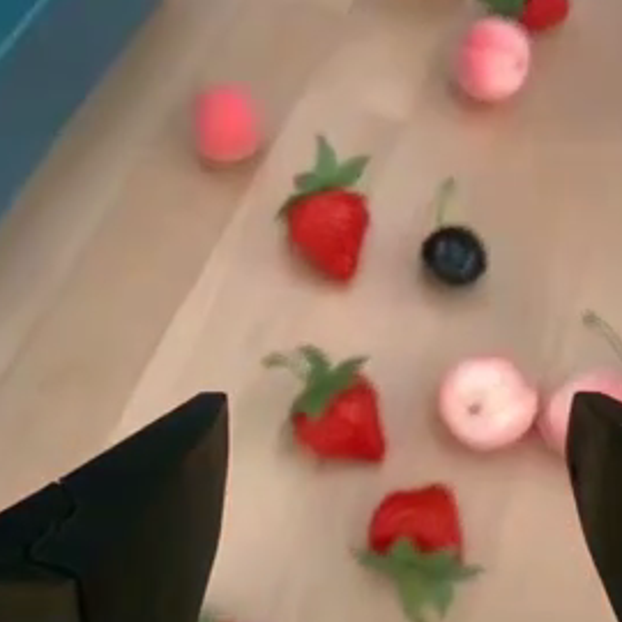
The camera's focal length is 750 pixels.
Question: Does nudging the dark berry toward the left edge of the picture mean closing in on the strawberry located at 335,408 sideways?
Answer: yes

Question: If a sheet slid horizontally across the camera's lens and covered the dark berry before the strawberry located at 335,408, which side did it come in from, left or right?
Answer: right

